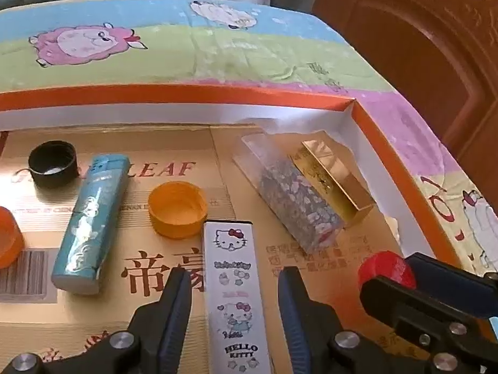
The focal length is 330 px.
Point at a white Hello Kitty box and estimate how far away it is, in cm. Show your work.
Position in the image: (236, 300)
Endpoints: (205, 304), (261, 299)
Span in the image = √((261 − 205)² + (304 − 299)²) = 56 px
True span ≈ 2.4 cm
Depth = focal length × true span / span in the image = 330 × 2.4 / 56 = 14.1 cm
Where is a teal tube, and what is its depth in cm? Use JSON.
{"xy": [90, 230], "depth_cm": 13.8}
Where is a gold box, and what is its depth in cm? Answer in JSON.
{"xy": [335, 178], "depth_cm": 19.4}
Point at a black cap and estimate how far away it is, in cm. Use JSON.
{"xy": [52, 165], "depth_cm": 17.1}
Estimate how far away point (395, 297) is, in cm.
12.0
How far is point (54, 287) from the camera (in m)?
0.130
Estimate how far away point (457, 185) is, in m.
0.263
